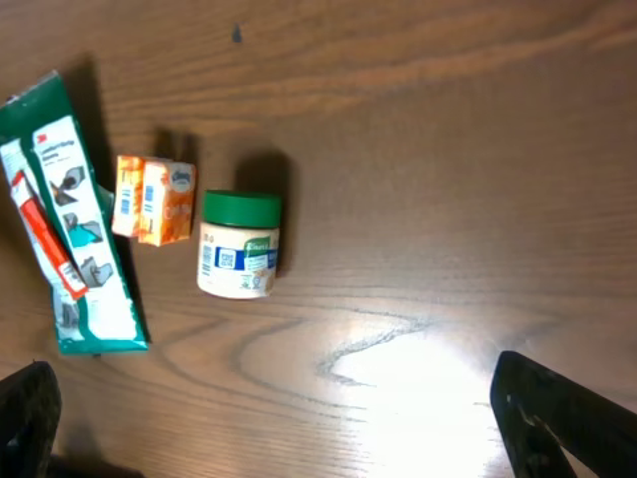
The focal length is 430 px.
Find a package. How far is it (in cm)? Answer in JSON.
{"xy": [33, 125], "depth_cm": 45.4}
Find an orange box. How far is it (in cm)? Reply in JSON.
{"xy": [169, 174], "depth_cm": 37.8}
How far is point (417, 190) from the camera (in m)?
0.33
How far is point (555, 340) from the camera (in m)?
0.30
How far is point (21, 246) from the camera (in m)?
0.56
